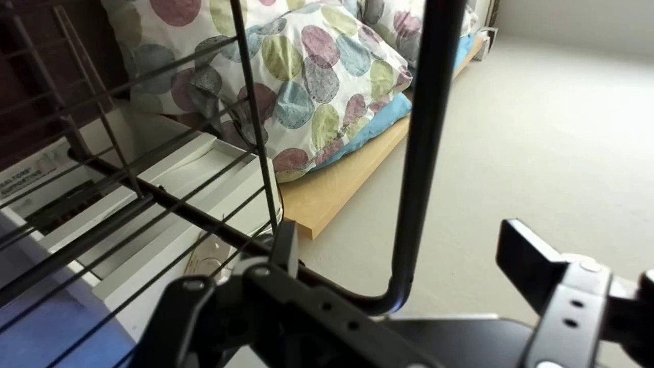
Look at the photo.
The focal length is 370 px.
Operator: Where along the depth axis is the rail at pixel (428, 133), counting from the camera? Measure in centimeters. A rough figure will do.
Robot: 16
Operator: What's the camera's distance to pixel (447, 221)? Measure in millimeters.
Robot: 1277
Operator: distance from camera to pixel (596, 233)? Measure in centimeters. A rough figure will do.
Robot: 120
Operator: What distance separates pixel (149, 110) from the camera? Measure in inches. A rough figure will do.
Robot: 43
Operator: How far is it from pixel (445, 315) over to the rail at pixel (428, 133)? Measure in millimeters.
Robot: 983
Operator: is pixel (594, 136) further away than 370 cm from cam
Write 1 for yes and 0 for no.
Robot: 0
